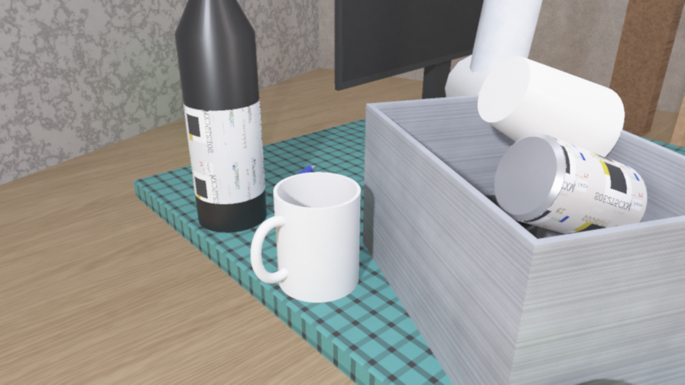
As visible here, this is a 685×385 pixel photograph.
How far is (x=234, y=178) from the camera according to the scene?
2.044 feet

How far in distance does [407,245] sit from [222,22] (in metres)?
0.30

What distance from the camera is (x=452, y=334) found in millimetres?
421

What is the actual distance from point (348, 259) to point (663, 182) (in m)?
0.28

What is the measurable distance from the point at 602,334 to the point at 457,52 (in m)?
0.75

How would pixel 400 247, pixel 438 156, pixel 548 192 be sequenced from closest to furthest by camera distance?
pixel 548 192, pixel 400 247, pixel 438 156

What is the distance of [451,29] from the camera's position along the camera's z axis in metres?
0.97

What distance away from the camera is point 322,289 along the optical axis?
521 millimetres

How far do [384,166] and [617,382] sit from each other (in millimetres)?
270

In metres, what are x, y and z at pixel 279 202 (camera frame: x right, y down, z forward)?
(-0.059, 0.009, 0.499)

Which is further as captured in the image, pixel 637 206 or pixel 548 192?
pixel 637 206

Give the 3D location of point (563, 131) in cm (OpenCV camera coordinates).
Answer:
(19.7, -5.4, 47.2)

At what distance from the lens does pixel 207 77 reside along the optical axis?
1.867 ft

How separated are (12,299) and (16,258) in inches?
10.24

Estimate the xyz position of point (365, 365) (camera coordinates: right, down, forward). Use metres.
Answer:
(0.019, 0.147, 0.450)

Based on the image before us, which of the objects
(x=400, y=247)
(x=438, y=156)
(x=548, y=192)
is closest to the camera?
(x=548, y=192)

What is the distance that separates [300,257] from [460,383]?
7.24 inches

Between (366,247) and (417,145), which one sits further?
(366,247)

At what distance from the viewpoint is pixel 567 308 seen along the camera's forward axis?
0.33m

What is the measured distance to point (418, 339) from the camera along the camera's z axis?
479 millimetres

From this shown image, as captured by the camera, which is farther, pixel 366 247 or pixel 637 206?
pixel 366 247

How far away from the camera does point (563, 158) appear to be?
40.6 centimetres

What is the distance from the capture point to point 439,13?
3.042 feet
